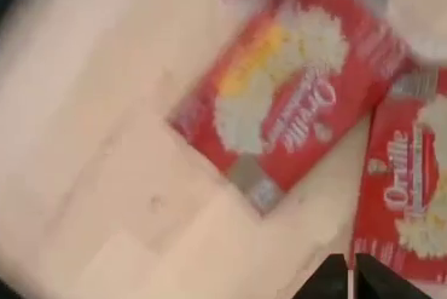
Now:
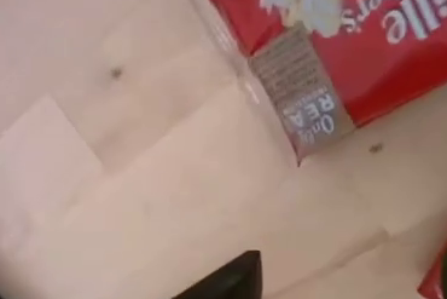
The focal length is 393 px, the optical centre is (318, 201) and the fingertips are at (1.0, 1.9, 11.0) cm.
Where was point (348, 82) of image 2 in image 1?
[275, 173]
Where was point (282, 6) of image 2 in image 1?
[234, 147]
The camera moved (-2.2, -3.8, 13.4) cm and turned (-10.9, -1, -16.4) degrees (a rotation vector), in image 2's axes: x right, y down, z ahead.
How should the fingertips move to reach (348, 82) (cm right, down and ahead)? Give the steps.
Same point in image 1: (275, 173)
Lens distortion: small
Without the rotation = (275, 173) rotated by (10.9, 1, 16.4) degrees = (301, 86)
Parallax in x = 301 - 348 = -47 px
Pixels from centre = 301 - 318 = -17 px
Depth = (focal length · move right - pixels from centre · move ahead) / parallax = (393 · (-2.2) - (-17) · 13.4) / (-47) = (-864.6 - (-227.8)) / (-47) = -636.8 / (-47) = 13.5 cm
Right of the camera = (x - centre x) · depth / focal length = (348 - 318) · 13.5 / 393 = 1.0 cm
Down from the camera = (y - centre y) · depth / focal length = (82 - 201) · 13.5 / 393 = -4.1 cm
From the fingertips = (right, down, depth) - fingertips = (1.0, -4.1, 13.5) - (1.0, 1.9, 11.0) = (0.0, -6.0, 2.5) cm
Is that point where the fingertips would close? no
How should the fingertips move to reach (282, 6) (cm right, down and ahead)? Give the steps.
Same point in image 1: (234, 147)
Lens distortion: small
Without the rotation = (234, 147) rotated by (10.9, 1, 16.4) degrees = (267, 47)
Parallax in y = 47 - 6 = 41 px
Pixels from centre = 47 - 201 = -154 px
Depth = (focal length · move down - pixels from centre · move ahead) / parallax = (393 · (-3.8) - (-154) · 13.4) / 41 = (-1493.4 - (-2063.6)) / 41 = 570.2 / 41 = 13.9 cm
Right of the camera = (x - centre x) · depth / focal length = (282 - 318) · 13.9 / 393 = -1.3 cm
Down from the camera = (y - centre y) · depth / focal length = (6 - 201) · 13.9 / 393 = -6.9 cm
From the fingertips = (right, down, depth) - fingertips = (-1.3, -6.9, 13.9) - (1.0, 1.9, 11.0) = (-2.3, -8.8, 2.9) cm
Is that point where the fingertips would close? no
